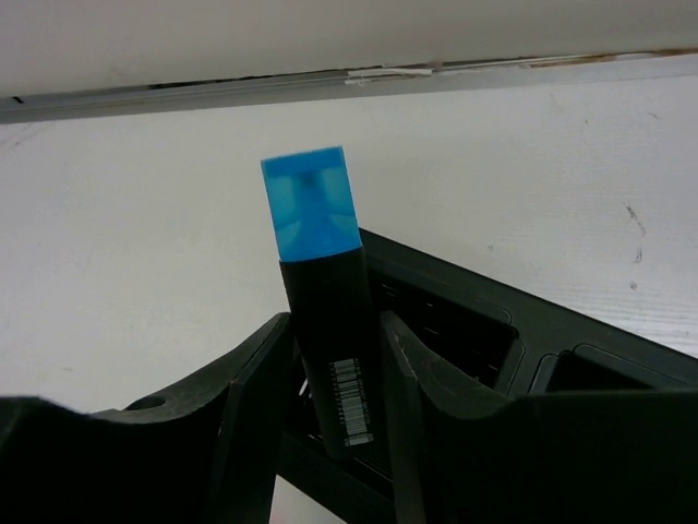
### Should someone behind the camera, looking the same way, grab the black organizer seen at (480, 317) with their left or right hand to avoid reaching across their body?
Right.

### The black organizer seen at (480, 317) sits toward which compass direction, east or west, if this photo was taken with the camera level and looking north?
East.

